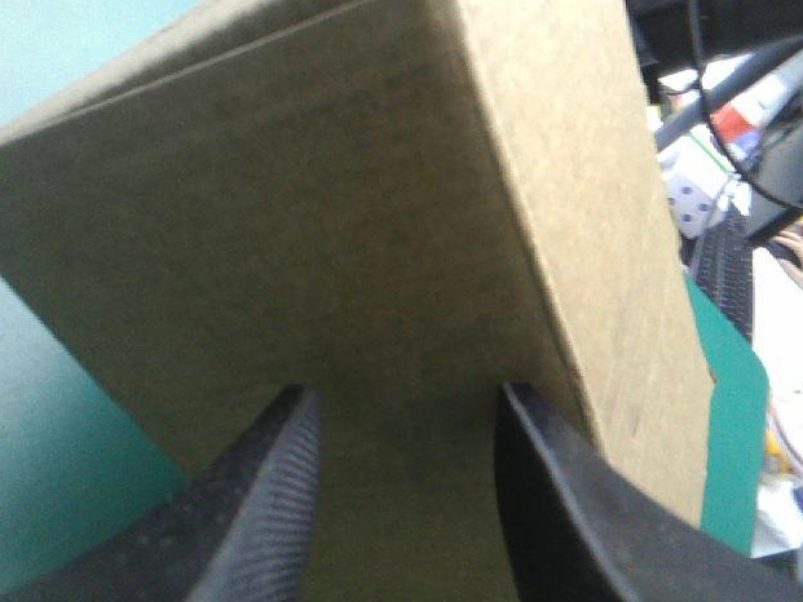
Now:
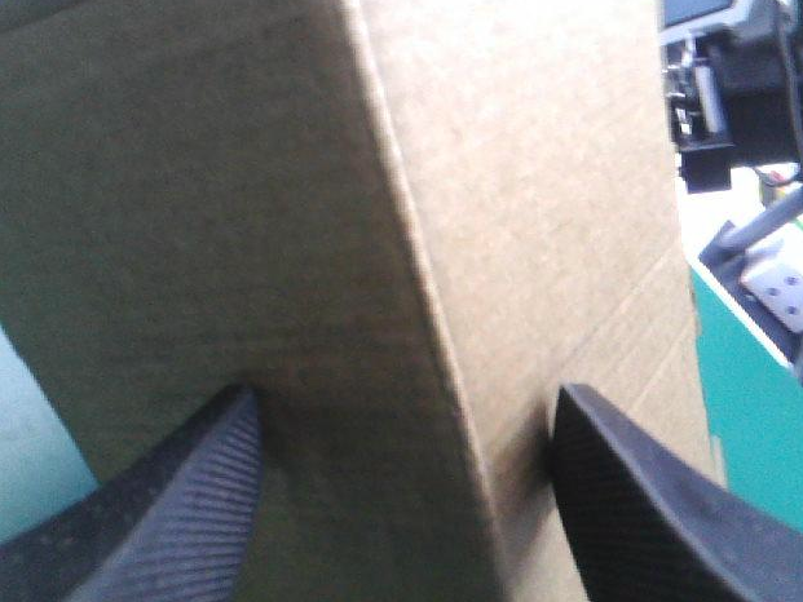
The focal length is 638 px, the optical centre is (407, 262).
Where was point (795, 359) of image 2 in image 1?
[689, 263]
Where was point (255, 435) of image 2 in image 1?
on the gripper
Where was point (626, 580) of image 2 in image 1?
on the gripper
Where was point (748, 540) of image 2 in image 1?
on the gripper
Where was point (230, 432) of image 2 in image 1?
on the gripper
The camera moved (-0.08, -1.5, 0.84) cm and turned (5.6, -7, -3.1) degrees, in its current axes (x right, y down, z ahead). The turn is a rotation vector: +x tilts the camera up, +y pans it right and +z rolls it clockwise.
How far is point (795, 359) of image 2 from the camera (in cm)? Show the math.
Match in image 1: (689, 263)
Lens distortion: small
Without the rotation = (689, 263) rotated by (-5.6, 7, 3.1) degrees = (788, 346)
Shift in y = 346 - 359 = -13 px
Pixels from centre = 346 - 262 = 84 px
Depth = (focal length * move down - pixels from centre * move ahead) / shift = (638 * (-1.5) - 84 * 0.84) / (-13) = (-957 - 70.56) / (-13) = -1027.56 / (-13) = 79.0 cm
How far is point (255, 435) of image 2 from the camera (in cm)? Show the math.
Match in image 1: it moves with the camera, so can't triangulate
Depth by eye: about 11.2 cm
